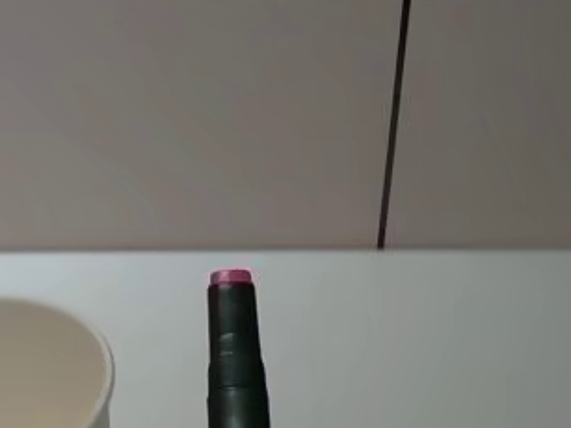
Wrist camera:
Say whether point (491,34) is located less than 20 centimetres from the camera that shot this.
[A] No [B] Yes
A
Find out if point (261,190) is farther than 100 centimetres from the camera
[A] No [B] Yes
A
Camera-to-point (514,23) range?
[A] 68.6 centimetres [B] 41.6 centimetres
B
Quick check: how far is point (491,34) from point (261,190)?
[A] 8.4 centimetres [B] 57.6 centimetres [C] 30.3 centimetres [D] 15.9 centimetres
D
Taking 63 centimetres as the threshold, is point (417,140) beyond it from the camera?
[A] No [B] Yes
A
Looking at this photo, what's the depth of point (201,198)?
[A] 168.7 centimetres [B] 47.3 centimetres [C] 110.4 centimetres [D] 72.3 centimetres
B
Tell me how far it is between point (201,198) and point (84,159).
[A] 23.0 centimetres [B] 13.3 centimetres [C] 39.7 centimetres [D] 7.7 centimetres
D
